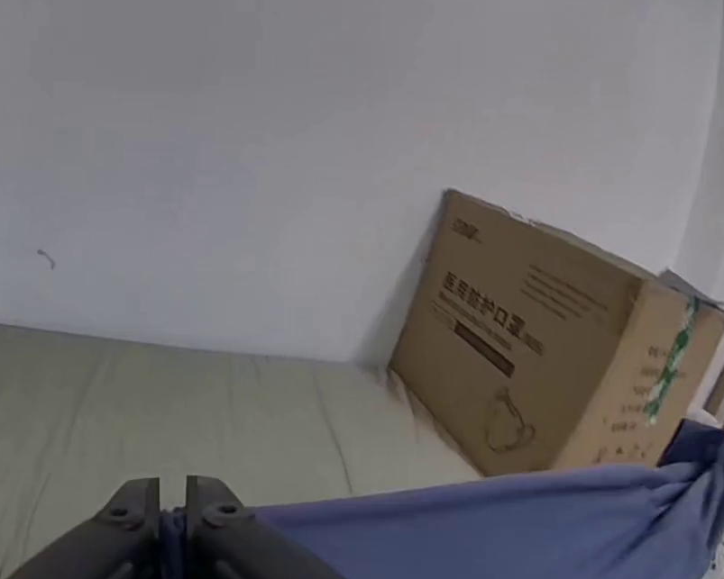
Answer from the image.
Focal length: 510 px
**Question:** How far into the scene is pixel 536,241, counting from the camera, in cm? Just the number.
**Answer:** 108

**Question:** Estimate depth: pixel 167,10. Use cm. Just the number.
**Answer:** 86

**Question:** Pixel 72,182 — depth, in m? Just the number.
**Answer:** 0.89

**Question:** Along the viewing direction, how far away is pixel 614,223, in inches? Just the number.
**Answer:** 70

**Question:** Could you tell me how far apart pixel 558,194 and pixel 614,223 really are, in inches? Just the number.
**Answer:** 15

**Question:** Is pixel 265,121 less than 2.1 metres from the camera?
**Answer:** Yep

